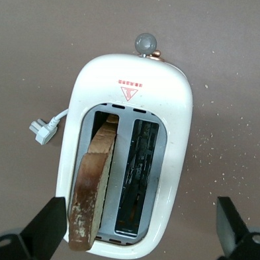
Measured against the claw, the browned bread slice near x=92, y=187 lies left.
Measured along the approach axis, the fingertips are short of the browned bread slice near x=92, y=187 by 43 millimetres.
